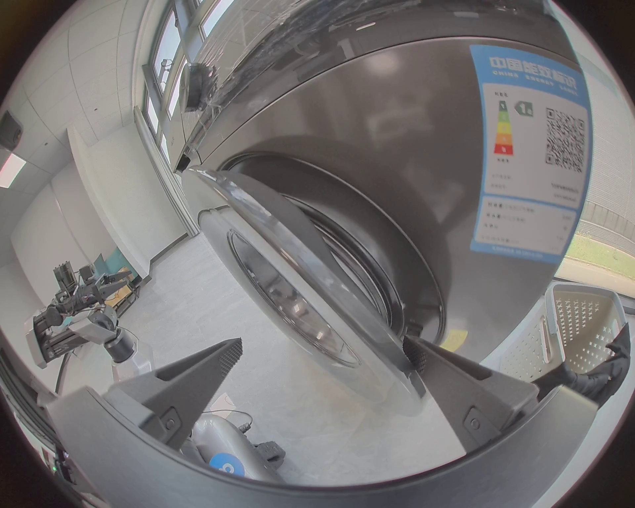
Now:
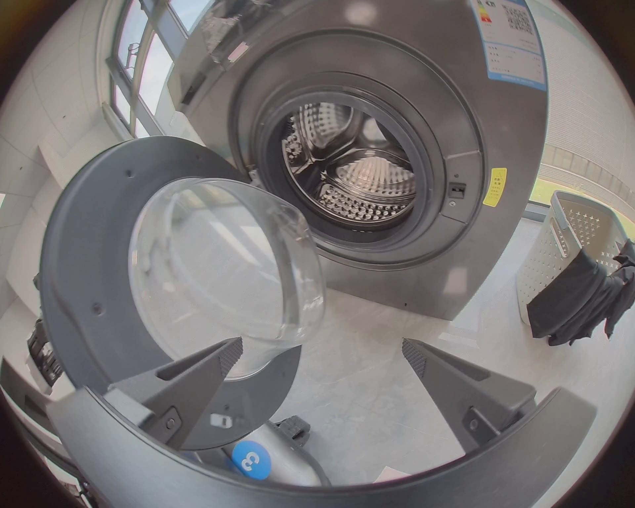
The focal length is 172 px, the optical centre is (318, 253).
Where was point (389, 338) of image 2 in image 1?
[356, 409]
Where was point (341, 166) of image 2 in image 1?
hidden
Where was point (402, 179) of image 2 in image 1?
hidden
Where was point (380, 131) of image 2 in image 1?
hidden
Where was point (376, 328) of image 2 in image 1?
[346, 397]
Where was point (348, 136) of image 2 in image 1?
hidden
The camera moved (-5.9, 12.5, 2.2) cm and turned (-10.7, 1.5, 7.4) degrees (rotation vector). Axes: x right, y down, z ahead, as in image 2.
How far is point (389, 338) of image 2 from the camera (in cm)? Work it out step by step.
Match in image 1: (356, 409)
Lens distortion: too large to triangulate
Estimated depth ≈ 50.2 cm
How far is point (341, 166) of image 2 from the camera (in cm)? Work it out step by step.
Match in image 1: hidden, so can't triangulate
Estimated depth ≈ 56.5 cm
